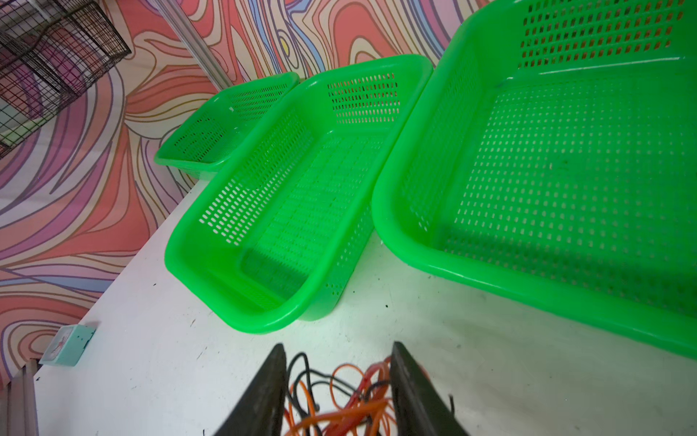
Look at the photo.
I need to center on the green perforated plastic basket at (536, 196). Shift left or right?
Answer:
Relative to my fingers, the green perforated plastic basket at (536, 196) is on my right.
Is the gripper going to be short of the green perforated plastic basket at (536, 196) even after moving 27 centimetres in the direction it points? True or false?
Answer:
false
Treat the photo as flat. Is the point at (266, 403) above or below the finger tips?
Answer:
The point at (266, 403) appears below the finger tips in the photo.
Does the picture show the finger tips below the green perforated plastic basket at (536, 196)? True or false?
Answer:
True.
